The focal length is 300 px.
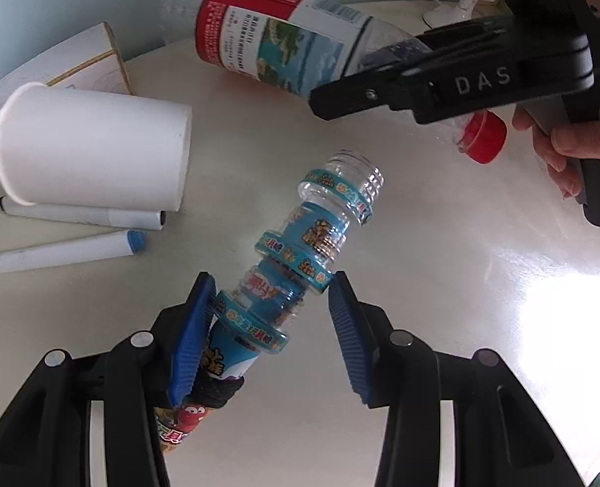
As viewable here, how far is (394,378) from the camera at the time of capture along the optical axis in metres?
0.069

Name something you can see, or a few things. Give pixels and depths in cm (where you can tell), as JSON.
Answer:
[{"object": "small ribbed bottle", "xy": [310, 249], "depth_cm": 11.6}, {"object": "cup", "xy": [93, 149]}, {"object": "tabletop", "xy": [443, 296], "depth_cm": 18.7}]

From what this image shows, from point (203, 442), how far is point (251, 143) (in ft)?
0.626

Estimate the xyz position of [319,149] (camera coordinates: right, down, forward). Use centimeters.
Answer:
(1.4, -6.6, 20.6)

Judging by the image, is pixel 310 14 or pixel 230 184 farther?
pixel 230 184

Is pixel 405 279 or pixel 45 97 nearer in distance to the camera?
pixel 45 97

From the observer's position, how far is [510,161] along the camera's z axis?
0.249 m

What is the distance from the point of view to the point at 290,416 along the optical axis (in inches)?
5.83

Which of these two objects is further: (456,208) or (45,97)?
(456,208)

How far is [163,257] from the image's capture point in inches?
6.43

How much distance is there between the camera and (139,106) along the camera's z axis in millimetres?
133

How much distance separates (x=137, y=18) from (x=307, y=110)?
0.568 ft

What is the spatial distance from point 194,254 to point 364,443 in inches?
5.98

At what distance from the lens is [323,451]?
0.144 metres

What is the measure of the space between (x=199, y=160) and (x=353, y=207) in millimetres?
115

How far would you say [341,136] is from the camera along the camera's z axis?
0.213 m

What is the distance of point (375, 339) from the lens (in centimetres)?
8.0

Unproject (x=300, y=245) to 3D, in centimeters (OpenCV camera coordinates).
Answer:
(0.0, 0.1, 11.6)
